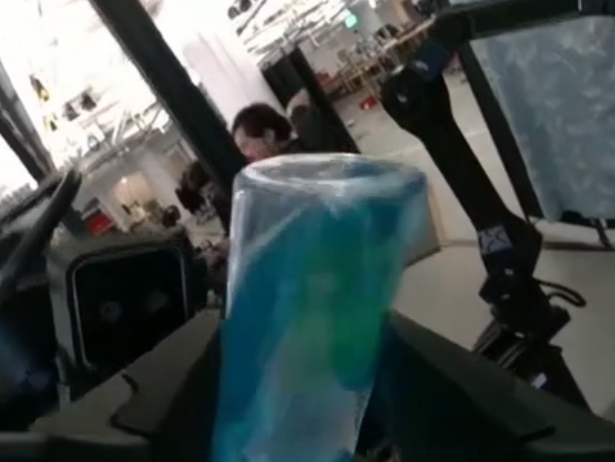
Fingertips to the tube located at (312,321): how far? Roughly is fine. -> Approx. 2 cm.
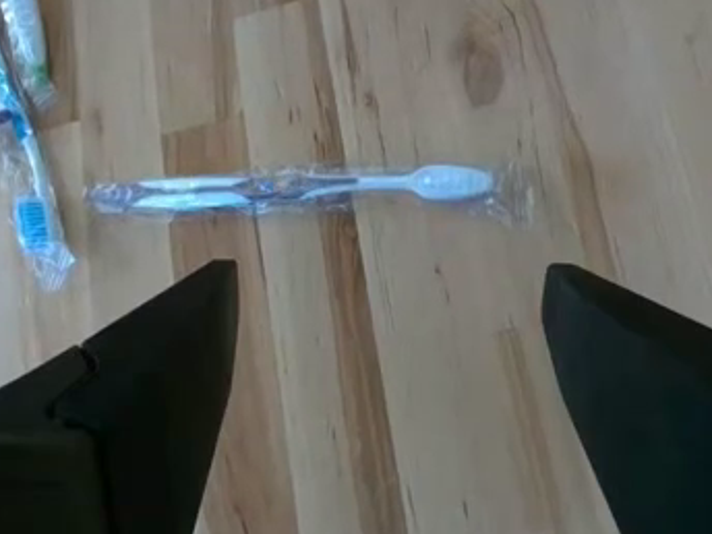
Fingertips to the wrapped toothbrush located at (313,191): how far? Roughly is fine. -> Approx. 19 cm.
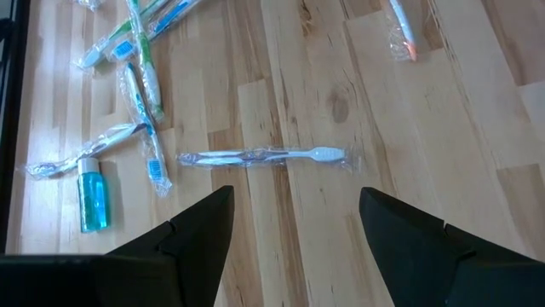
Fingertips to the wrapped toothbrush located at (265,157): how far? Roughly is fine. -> Approx. 19 cm.
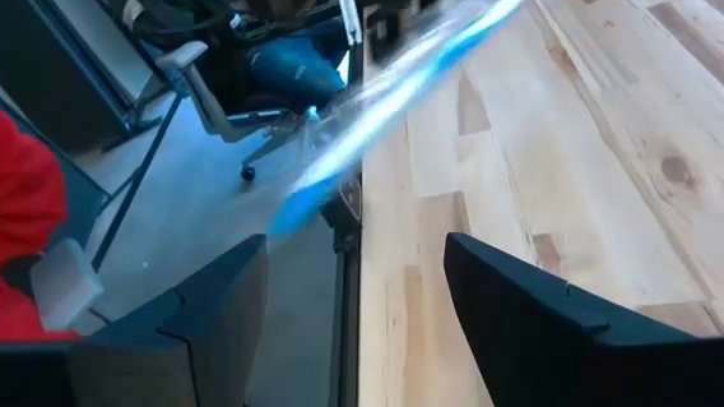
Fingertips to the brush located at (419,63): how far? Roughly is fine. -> Approx. 8 cm.
